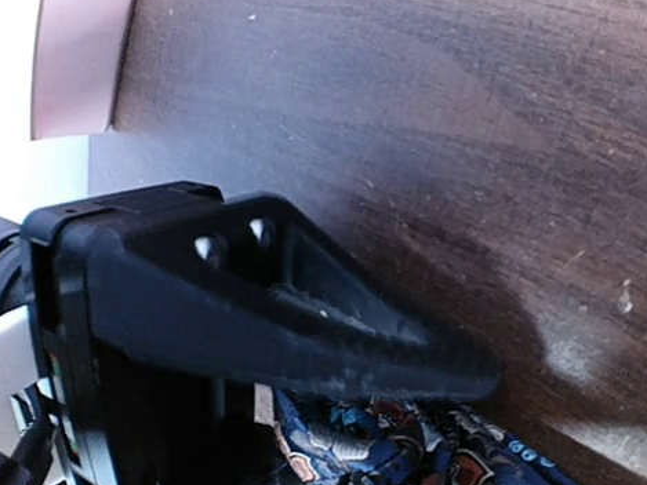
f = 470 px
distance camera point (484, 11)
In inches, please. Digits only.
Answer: 3.4
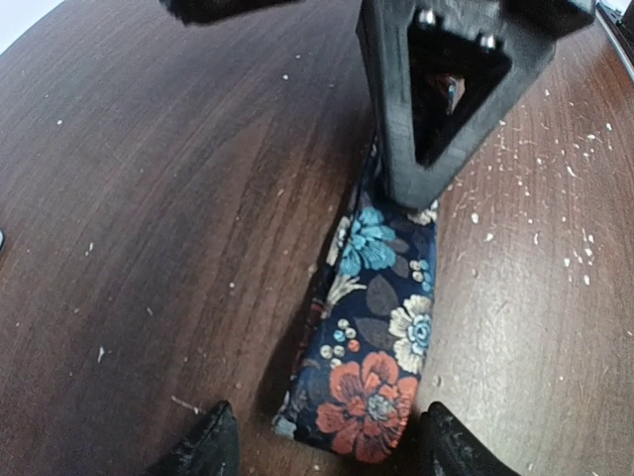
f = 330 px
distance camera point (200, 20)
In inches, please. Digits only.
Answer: 4.3
